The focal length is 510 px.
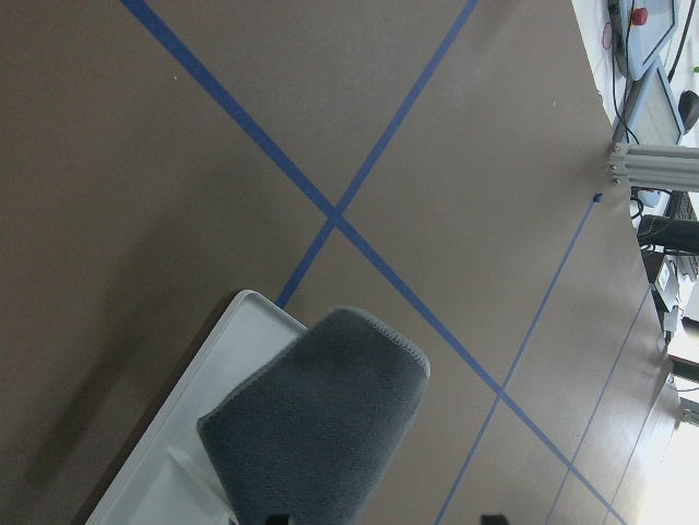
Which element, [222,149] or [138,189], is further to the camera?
[222,149]

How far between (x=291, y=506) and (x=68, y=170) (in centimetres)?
20.9

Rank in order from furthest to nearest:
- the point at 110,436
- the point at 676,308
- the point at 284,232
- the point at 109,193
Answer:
the point at 676,308 > the point at 284,232 > the point at 110,436 > the point at 109,193

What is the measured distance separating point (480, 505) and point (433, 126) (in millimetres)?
530

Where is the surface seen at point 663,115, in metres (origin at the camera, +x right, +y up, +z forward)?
(0.688, 0.329, 1.111)

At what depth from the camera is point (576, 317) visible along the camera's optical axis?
802 millimetres

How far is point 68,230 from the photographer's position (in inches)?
10.77

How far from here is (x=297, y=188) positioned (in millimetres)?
374

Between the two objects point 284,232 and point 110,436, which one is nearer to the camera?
point 110,436

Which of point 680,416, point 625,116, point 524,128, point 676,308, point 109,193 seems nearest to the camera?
point 109,193

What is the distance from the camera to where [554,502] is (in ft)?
3.02

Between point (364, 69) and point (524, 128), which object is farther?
point (524, 128)

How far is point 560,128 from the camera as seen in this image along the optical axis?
0.63 metres

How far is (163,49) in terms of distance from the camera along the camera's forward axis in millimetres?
287

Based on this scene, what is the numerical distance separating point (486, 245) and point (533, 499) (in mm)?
514

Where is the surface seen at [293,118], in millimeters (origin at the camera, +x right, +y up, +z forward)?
(-40, 103, 357)

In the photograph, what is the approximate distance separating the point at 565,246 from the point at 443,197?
0.31 m

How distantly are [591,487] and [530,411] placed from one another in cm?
46.6

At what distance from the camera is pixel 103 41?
0.871 ft

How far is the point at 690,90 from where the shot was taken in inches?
50.28

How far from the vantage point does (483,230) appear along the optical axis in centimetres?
56.1

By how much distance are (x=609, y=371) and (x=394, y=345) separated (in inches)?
32.99

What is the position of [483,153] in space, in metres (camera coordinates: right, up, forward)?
(0.139, 0.116, 0.528)
